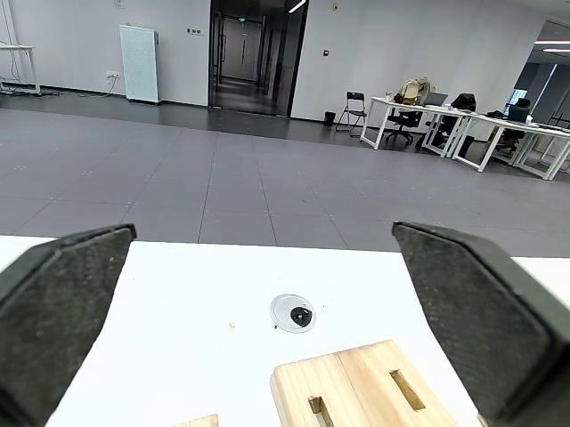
Depth comparison between the point at 251,297 and the point at 346,390: which is farther? Answer in a sentence.
Answer: That would be the point at 251,297.
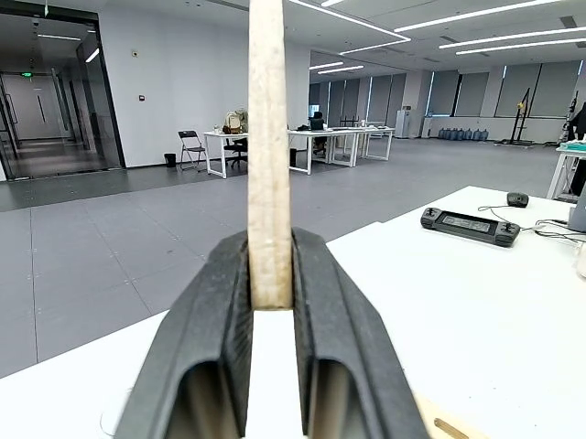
Depth comparison between the point at 395,275 and the point at 474,386: which is farther? Answer in a sentence.
Answer: That would be the point at 395,275.
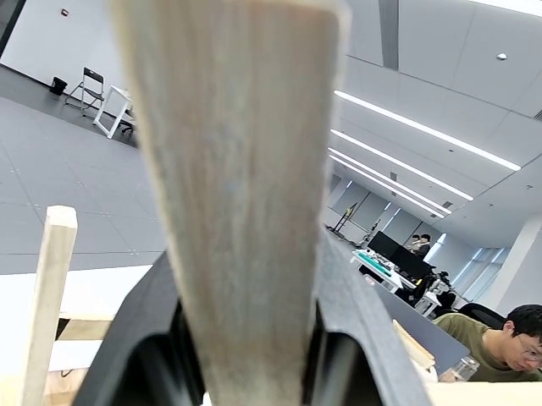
Depth comparison between the point at 284,55 and the point at 303,366: which is farther? Answer in a sentence.
Answer: That would be the point at 303,366.
